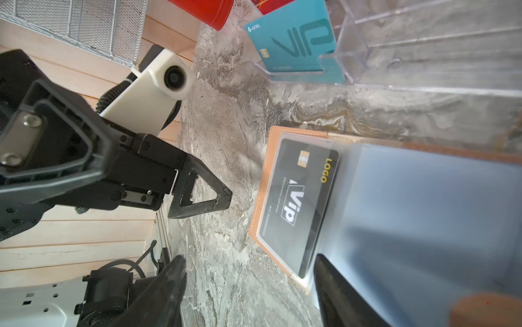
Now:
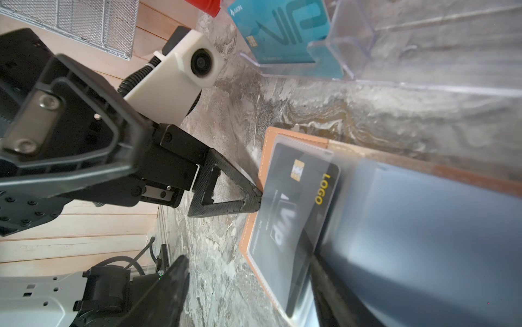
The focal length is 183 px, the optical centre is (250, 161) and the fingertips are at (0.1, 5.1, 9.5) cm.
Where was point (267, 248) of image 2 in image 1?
[277, 227]
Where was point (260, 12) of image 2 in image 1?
[275, 30]
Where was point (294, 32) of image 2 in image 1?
[305, 47]
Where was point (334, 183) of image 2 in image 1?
[335, 164]
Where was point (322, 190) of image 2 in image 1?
[326, 171]
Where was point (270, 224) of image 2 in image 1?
[280, 207]
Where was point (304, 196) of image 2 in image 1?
[310, 178]
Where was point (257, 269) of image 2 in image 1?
[269, 249]
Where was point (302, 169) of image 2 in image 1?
[308, 157]
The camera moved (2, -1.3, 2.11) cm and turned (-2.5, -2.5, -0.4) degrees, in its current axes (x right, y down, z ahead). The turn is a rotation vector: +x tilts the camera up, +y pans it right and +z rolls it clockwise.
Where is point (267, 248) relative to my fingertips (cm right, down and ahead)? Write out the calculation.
In image 1: (277, 227)
Lens distortion: small
With the camera's turn undone = (277, 227) rotated by (2.5, 2.5, 0.4) degrees = (284, 219)
Parallax in y = 219 − 248 = -29 px
Pixels from centre = 219 − 161 = 58 px
Depth = (focal length × move down − pixels from centre × move ahead) / parallax = (183 × (-1.3) − 58 × 2.11) / (-29) = (-237.9 − 122.38) / (-29) = -360.28 / (-29) = 12.4 cm
Right of the camera ≈ 1.1 cm
Down from the camera ≈ 5.5 cm
Offset = (right, down, depth) − fingertips = (1.1, 5.5, 12.4) − (0.1, 5.1, 9.5) = (1.0, 0.4, 2.9) cm
Between the fingers? no
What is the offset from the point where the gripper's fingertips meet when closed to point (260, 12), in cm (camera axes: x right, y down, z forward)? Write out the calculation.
In image 1: (275, 30)
Lens distortion: small
With the camera's turn undone = (275, 30) rotated by (2.5, 2.5, 0.4) degrees = (285, 17)
Parallax in x = 285 − 260 = 25 px
Pixels from centre = 285 − 250 = 35 px
Depth = (focal length × move right − pixels from centre × move ahead) / parallax = (183 × 2 − 35 × 2.11) / 25 = (366 − 73.85) / 25 = 292.15 / 25 = 11.7 cm
Right of the camera ≈ 0.6 cm
Down from the camera ≈ -8.9 cm
Offset = (right, down, depth) − fingertips = (0.6, -8.9, 11.7) − (0.1, 5.1, 9.5) = (0.5, -14.0, 2.2) cm
Between the fingers? no
